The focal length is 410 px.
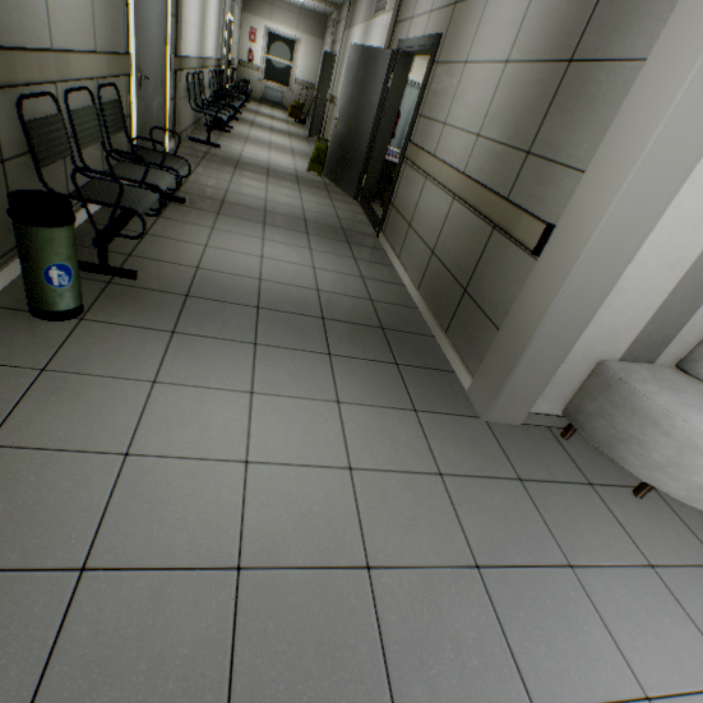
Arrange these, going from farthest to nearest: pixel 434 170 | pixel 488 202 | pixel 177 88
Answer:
pixel 177 88, pixel 434 170, pixel 488 202

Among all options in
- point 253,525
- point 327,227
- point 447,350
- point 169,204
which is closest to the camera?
point 253,525

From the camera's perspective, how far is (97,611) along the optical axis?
1237mm

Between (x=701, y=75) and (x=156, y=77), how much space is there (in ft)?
18.5

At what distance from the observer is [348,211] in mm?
6271

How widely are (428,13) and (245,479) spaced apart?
5.64m

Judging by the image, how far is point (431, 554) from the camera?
5.63 feet

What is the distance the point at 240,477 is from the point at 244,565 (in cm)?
40

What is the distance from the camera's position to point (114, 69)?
3703mm

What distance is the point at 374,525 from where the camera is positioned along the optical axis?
1763mm

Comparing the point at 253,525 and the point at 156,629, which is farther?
the point at 253,525

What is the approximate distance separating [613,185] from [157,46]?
5.54 metres

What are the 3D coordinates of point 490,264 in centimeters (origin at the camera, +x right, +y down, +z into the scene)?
(97, -60, 288)

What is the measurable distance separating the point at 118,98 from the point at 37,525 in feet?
13.6

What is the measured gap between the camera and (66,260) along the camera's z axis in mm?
2210

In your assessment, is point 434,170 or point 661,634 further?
point 434,170

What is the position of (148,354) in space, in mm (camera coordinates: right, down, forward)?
(-1146, 19, 2314)

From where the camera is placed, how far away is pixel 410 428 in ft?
7.82

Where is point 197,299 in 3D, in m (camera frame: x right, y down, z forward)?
(-1.11, -0.37, 2.95)

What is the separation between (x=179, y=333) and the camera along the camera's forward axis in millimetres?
2551

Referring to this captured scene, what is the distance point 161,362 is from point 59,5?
2516 millimetres

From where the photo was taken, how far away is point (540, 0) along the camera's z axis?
279 cm

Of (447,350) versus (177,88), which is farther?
(177,88)
